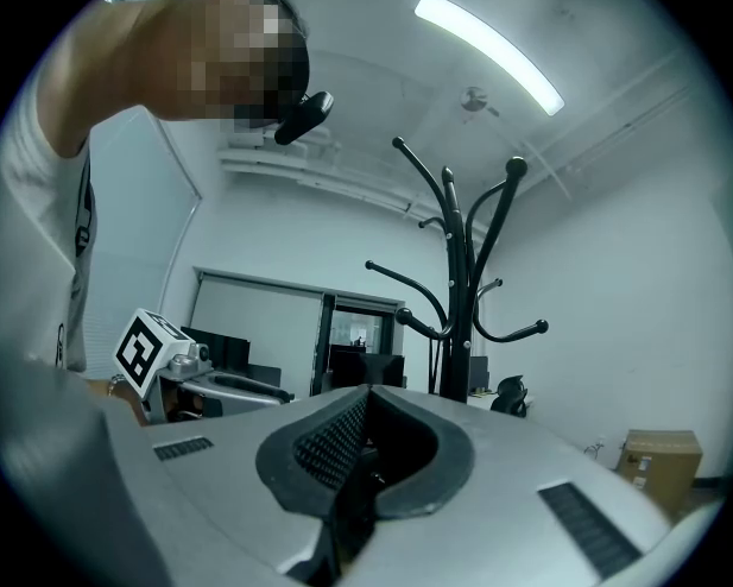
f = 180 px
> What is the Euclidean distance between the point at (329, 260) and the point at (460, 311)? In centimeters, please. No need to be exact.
~169cm.
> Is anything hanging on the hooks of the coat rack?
No, the hooks are empty.
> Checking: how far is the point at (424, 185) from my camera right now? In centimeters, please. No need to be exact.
~235cm.
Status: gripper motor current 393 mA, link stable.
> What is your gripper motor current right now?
My gripper motor current is 393 mA.
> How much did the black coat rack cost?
I can't tell what the coat rack cost from a photo.
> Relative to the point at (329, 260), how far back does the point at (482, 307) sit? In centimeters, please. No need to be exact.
~49cm.
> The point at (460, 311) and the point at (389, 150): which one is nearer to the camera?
The point at (460, 311).
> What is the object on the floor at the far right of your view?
It's a brown cardboard box.
